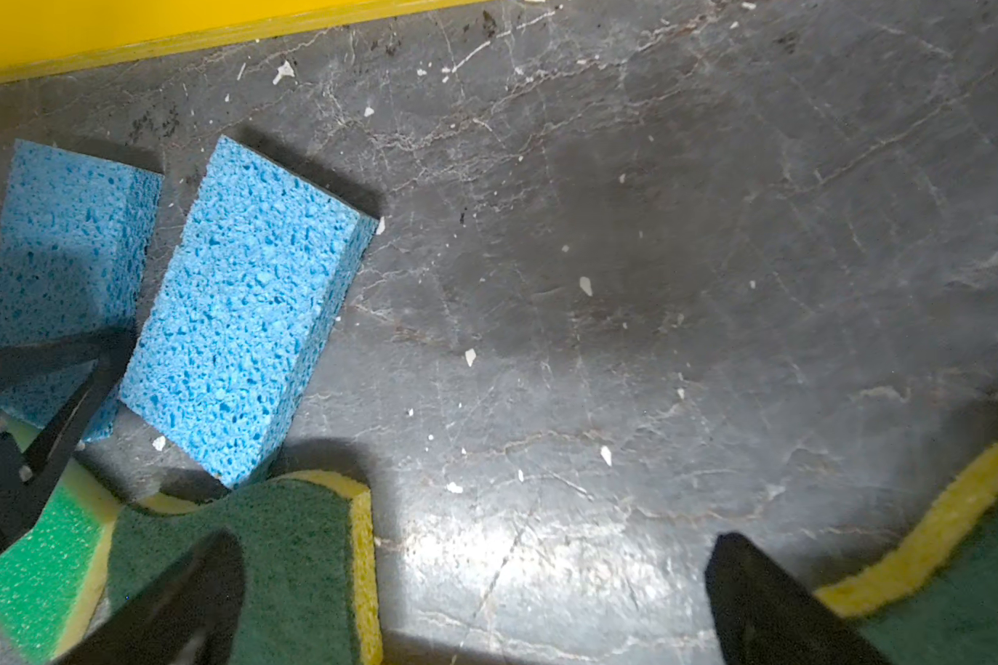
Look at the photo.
Q: Does the left side of the frame lie nearer to the light blue sponge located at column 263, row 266 than the right side does?
A: Yes.
Q: If grasping right here misses the light blue sponge, was the gripper too far to the right or left in the camera view?
A: Right.
